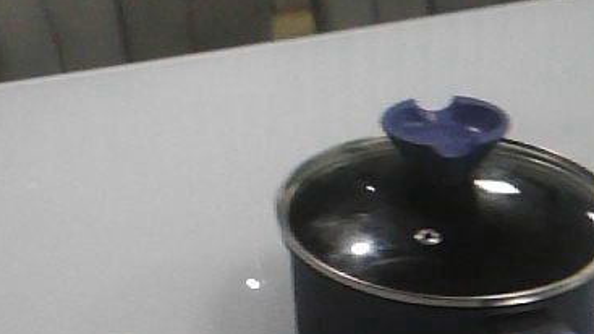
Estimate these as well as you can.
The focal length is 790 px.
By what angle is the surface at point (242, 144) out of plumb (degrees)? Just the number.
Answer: 90
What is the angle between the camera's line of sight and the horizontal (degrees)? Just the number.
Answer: 28
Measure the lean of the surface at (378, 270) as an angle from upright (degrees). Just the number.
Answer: 77
